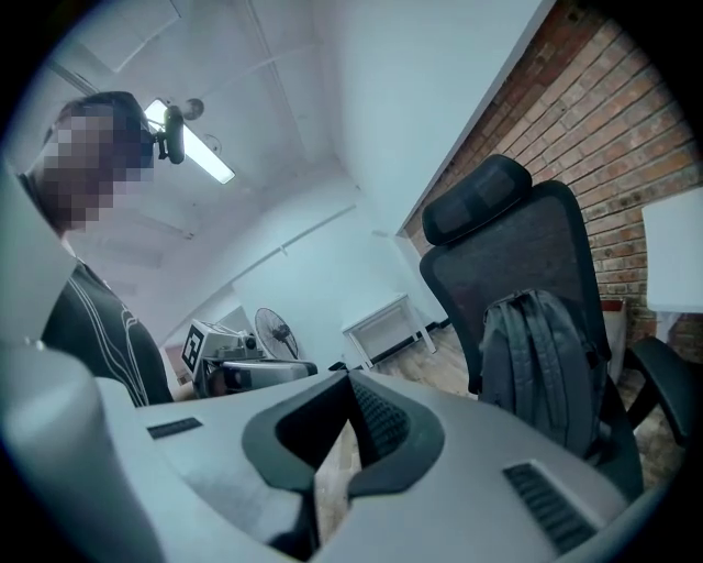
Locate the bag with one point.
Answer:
(544,357)

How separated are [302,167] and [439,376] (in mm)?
3265

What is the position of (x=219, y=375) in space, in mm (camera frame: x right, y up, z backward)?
(-168, -115, -160)

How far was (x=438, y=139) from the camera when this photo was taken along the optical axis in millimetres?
717

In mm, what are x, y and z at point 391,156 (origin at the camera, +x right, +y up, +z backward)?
(338, 1105, -1206)

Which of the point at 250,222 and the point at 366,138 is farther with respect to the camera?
the point at 250,222

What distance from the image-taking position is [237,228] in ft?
7.25

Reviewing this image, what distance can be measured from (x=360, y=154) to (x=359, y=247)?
3.791 feet

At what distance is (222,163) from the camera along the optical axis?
1213 mm

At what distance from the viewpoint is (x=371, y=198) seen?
6.908ft

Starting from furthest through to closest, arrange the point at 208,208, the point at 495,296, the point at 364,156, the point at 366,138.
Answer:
the point at 208,208, the point at 364,156, the point at 366,138, the point at 495,296

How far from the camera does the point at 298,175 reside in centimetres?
227.4

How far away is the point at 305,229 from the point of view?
2.22 m

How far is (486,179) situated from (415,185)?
994 mm

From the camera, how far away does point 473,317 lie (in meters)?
0.44

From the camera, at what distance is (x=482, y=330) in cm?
41.7

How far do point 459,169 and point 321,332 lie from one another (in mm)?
2194

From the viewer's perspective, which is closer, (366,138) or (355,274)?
(366,138)
